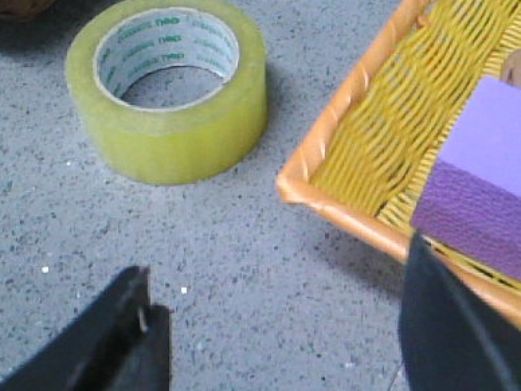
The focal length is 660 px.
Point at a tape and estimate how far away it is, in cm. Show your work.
Location: (173, 144)
Opposite edges: (69, 88), (265, 88)
Size in pixels = 265 - 69 = 196 px
Real size ≈ 10.6 cm
Distance = focal length · real size / size in pixels = 660 · 10.6 / 196 = 35.7 cm
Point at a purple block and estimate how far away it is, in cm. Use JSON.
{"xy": [505, 187], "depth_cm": 28.0}
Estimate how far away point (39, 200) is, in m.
0.370
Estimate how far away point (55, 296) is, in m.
0.334
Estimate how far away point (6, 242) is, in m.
0.354
